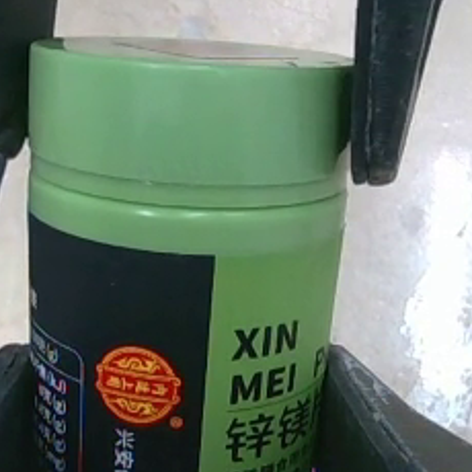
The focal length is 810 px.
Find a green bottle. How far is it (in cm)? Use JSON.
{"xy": [189, 161], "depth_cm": 10.3}
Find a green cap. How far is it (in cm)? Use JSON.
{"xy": [156, 111], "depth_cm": 10.1}
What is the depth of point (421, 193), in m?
0.321
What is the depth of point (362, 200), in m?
0.323
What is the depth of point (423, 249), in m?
0.312
